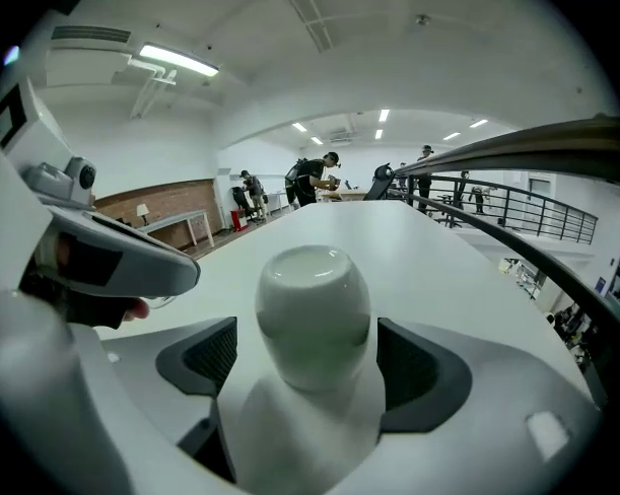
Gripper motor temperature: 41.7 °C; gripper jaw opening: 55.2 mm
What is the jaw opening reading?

The jaw opening reading is 55.2 mm.

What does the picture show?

A gripper's two dark-padded jaws are on either side of a rounded white object on a white table, with people standing in a bright room beyond.

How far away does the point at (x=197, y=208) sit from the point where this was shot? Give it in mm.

2892

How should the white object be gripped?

Close both jaws gently and evenly on its smooth, curved sides so it doesn't slip.

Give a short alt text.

Gripper around a rounded white object

